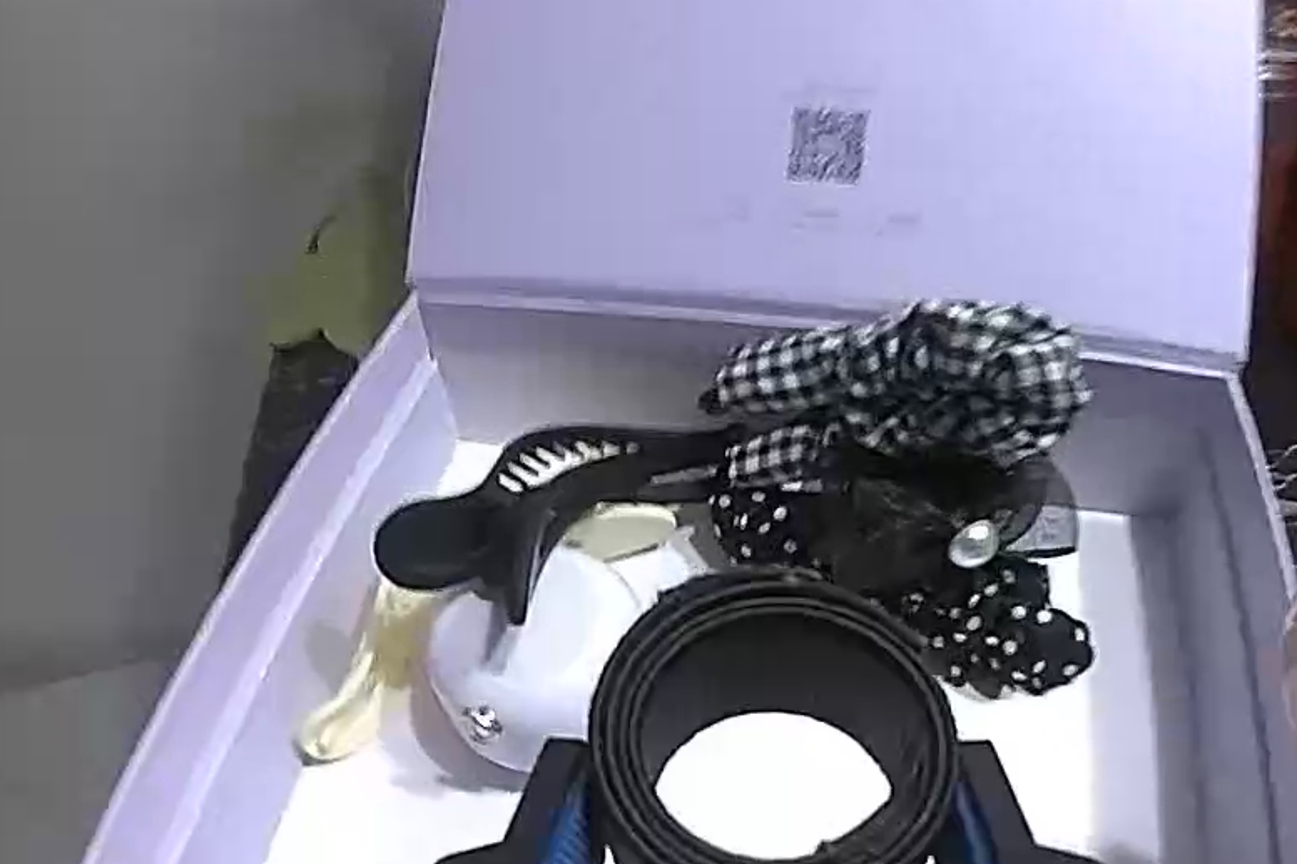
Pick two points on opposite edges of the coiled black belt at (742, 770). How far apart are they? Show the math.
Actual span ≈ 3.9 cm
Edge pixels: (590, 770), (955, 770)
Apparent span = 955 - 590 = 365 px
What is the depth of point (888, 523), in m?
0.222
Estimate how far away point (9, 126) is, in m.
0.365
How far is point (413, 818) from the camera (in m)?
0.222
